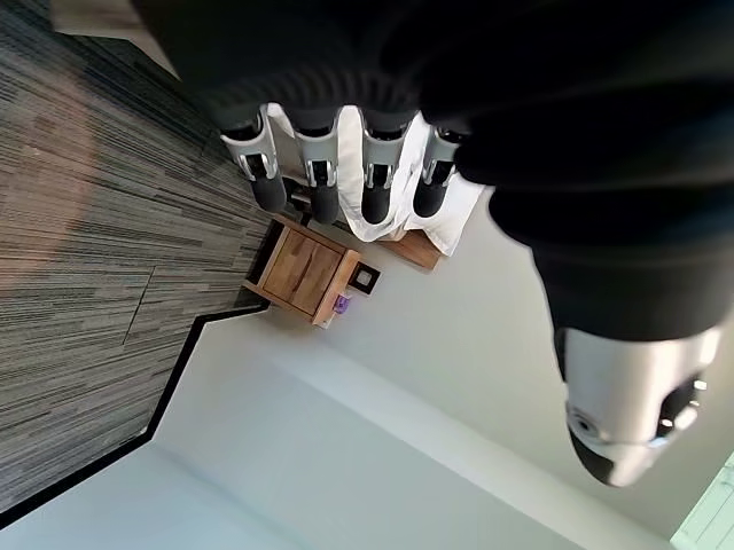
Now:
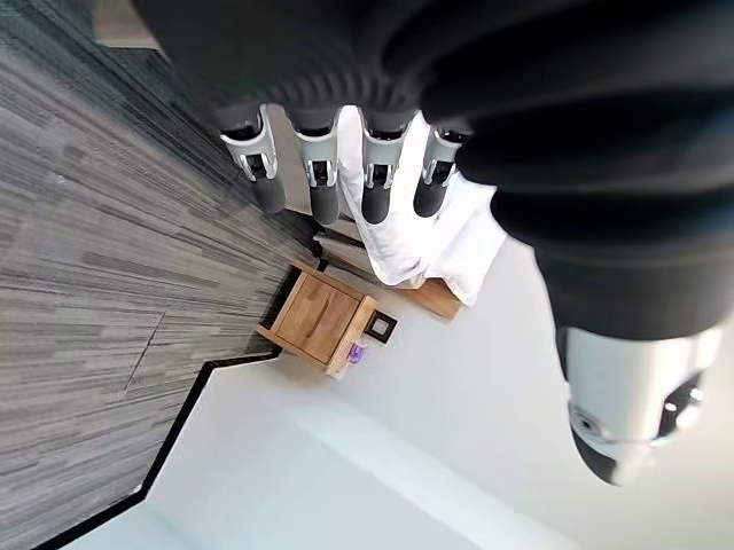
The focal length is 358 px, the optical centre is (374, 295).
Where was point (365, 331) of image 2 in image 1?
[349, 283]
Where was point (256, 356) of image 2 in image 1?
[245, 309]
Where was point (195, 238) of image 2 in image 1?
[174, 199]
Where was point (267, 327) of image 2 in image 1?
[254, 281]
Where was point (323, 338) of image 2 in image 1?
[309, 291]
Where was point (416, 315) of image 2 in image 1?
[398, 266]
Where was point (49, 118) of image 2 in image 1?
[16, 92]
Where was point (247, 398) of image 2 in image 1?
[239, 348]
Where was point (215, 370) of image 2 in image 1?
[206, 324]
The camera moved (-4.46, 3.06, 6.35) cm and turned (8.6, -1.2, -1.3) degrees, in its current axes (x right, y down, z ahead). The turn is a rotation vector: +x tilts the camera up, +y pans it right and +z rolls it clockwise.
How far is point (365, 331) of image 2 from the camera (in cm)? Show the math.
Match in image 1: (349, 283)
Lens distortion: small
Without the rotation = (349, 283) rotated by (-8.6, 1.2, 1.3) degrees = (356, 336)
Disparity in x = 356 − 365 = -9 px, too small to triangulate
Estimated depth ≈ 177.6 cm
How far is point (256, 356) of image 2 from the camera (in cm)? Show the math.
Match in image 1: (245, 309)
Lens distortion: small
Without the rotation = (245, 309) rotated by (-8.6, 1.2, 1.3) degrees = (250, 360)
Disparity in x = 250 − 256 = -6 px, too small to triangulate
Estimated depth ≈ 172.8 cm
